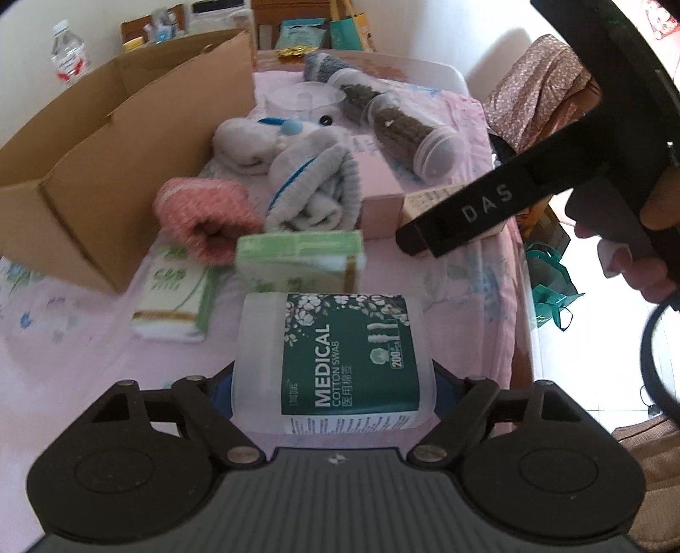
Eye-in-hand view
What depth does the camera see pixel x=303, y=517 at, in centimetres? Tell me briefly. That's 4 cm.
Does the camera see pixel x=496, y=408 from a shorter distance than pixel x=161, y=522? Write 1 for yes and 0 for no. 0
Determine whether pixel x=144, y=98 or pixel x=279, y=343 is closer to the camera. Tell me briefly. That would be pixel x=279, y=343.
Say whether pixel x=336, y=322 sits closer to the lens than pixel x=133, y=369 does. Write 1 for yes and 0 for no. 1
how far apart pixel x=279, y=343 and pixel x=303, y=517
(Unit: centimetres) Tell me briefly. 8 cm
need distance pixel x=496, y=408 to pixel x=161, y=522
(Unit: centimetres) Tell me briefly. roughly 9 cm
